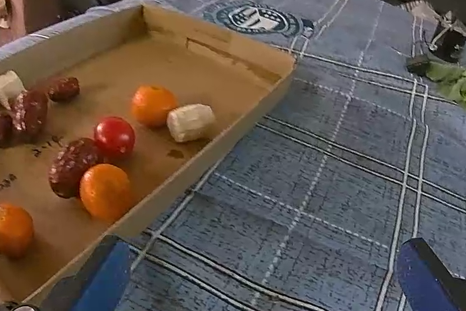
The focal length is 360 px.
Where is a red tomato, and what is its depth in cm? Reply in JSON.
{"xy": [113, 132], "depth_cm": 22.8}
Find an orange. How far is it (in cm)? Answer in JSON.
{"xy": [152, 103], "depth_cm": 26.1}
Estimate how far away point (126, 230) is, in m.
0.176
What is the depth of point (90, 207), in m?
0.188
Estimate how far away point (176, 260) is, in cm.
19.4
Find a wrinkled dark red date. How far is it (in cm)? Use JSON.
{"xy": [67, 169], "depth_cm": 19.7}
